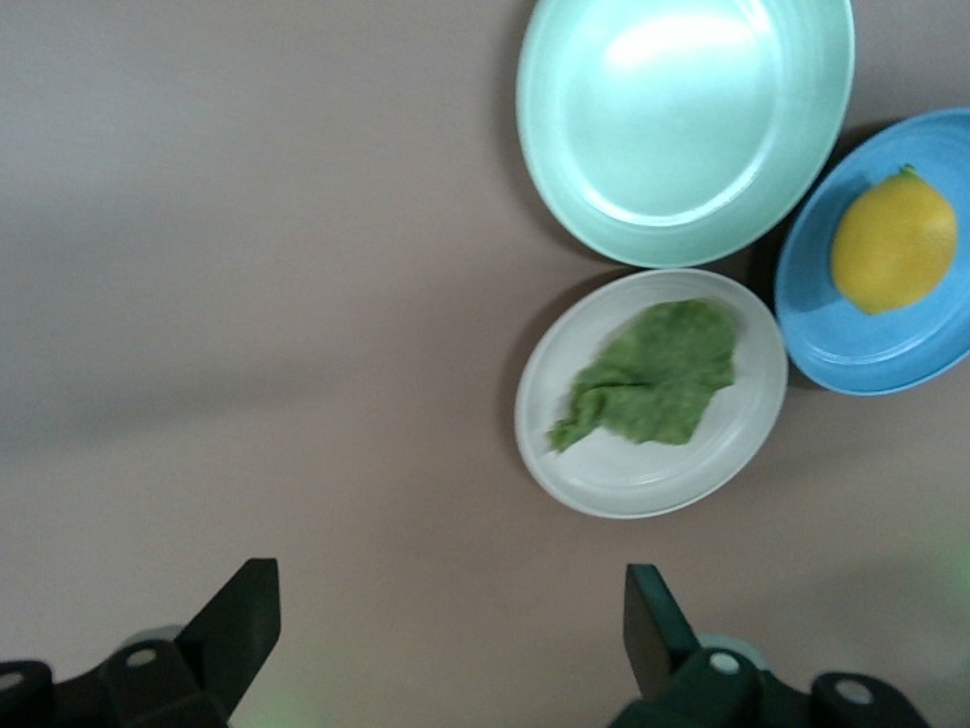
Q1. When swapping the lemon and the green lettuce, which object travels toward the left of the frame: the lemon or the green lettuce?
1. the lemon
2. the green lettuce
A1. 1. the lemon

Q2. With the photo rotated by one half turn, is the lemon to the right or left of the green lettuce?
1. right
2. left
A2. 2. left

